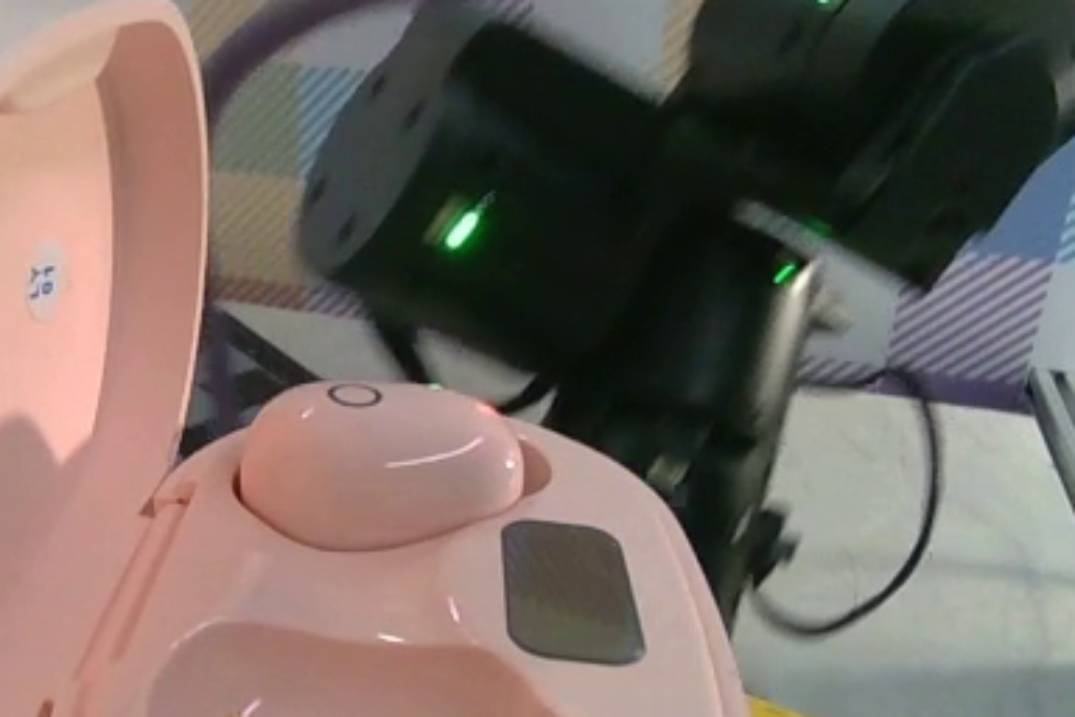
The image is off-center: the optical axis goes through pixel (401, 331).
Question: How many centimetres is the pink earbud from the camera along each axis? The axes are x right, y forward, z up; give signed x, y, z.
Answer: (-0.4, 8.0, -1.0)

